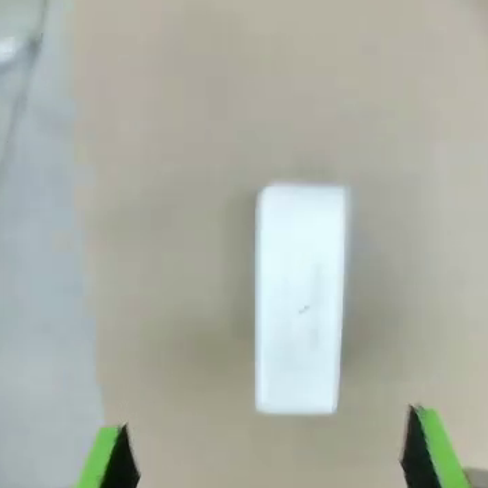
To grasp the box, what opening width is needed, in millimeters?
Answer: About 50 millimeters
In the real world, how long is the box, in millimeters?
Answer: About 134 millimeters
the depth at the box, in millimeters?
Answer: About 274 millimeters
